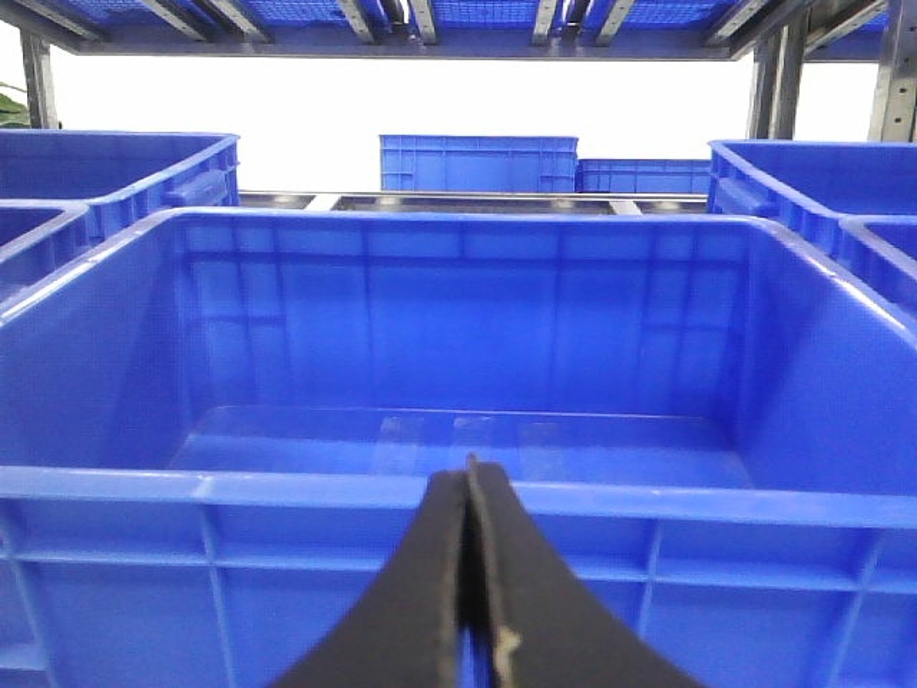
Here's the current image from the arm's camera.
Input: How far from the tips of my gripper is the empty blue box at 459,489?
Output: 16 mm in a straight line.
